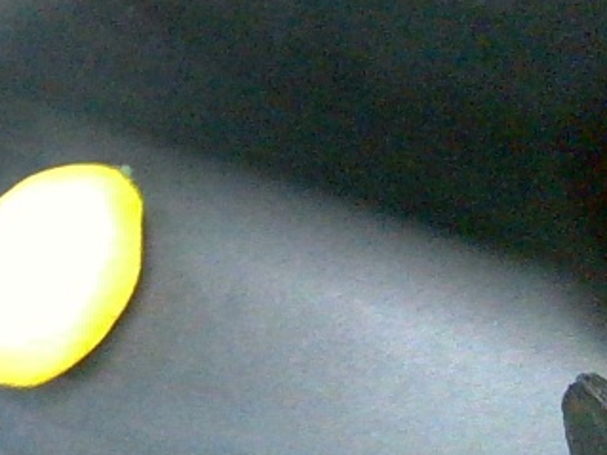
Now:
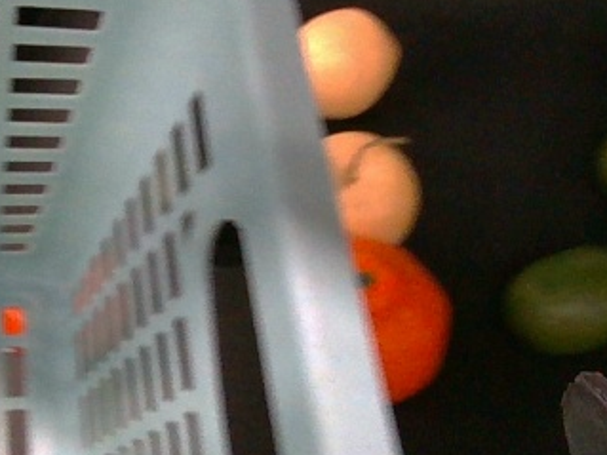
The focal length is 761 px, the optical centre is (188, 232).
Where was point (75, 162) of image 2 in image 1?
out of view
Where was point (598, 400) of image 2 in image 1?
on the gripper
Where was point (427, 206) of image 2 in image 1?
out of view
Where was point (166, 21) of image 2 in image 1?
out of view
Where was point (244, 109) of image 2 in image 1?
out of view
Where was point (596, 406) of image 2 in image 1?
on the gripper
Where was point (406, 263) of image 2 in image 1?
out of view
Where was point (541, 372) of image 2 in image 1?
out of view
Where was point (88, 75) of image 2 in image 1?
out of view
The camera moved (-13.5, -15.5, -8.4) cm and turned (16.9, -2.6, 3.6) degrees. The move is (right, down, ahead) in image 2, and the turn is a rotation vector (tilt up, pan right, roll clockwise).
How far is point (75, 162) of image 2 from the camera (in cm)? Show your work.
In image 1: out of view, so can't triangulate
Estimated depth ≈ 27.4 cm
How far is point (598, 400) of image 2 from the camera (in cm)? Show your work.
In image 1: it moves with the camera, so can't triangulate
Estimated depth ≈ 9.1 cm
